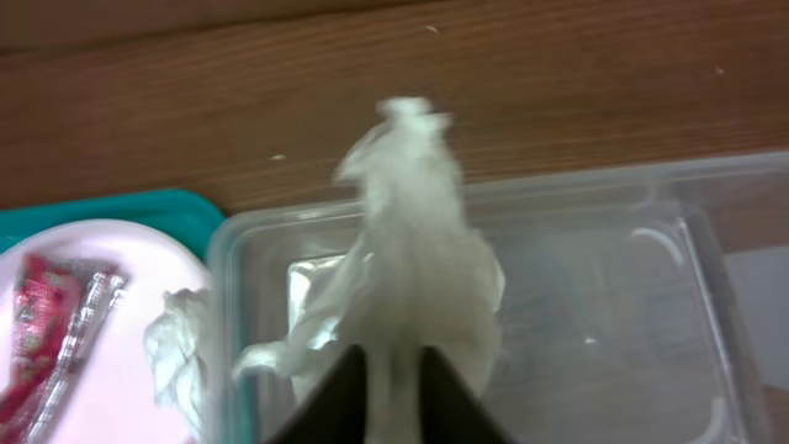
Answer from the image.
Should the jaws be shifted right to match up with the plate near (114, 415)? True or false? False.
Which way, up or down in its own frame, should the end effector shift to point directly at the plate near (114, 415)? Down.
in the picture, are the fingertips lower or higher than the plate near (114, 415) Higher.
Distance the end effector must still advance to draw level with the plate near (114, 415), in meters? 0.111 meters.
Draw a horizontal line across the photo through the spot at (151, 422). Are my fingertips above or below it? Above.
